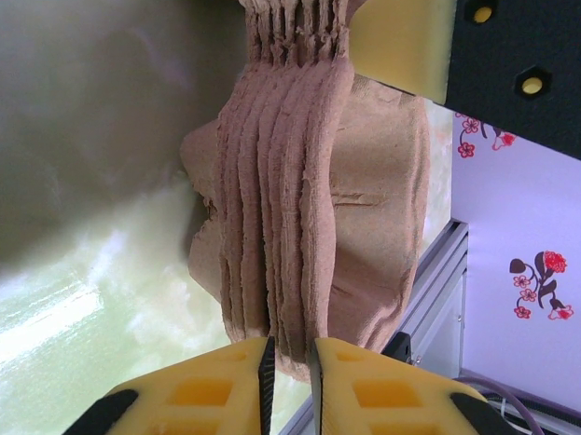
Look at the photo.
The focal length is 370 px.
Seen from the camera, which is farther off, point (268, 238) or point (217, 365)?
Point (268, 238).
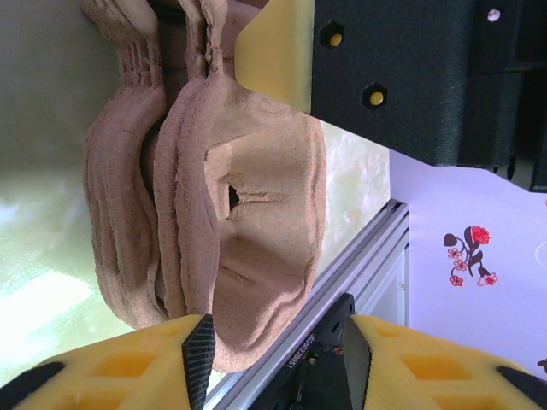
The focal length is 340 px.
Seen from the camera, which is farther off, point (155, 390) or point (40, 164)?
Point (40, 164).
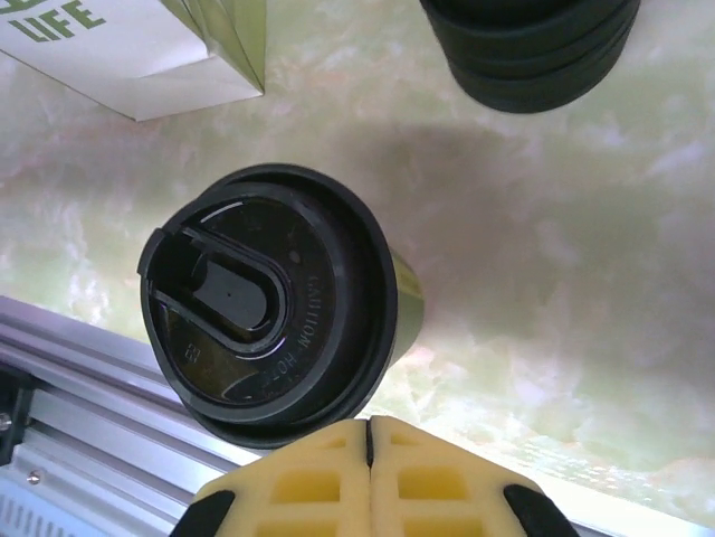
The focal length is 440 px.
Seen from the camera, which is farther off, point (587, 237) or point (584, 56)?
Point (587, 237).
